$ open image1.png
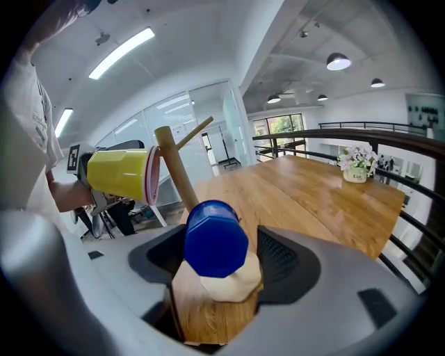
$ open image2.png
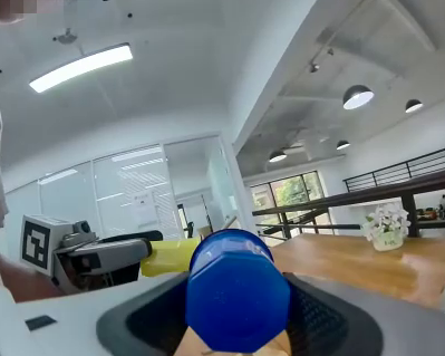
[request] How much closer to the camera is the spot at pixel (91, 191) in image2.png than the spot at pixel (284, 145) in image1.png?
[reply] 3.66 m
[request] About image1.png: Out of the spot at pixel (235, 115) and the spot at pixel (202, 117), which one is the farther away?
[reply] the spot at pixel (202, 117)
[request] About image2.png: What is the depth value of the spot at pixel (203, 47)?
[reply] 2.39 m
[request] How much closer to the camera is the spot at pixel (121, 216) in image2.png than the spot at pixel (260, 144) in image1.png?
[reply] 2.93 m
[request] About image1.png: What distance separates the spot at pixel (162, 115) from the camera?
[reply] 2.00 m
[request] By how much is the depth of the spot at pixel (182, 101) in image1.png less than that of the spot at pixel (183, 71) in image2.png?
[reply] 0.83 m
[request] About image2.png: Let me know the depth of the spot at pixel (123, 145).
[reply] 2.55 m
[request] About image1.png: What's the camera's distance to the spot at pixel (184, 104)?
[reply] 1.98 m
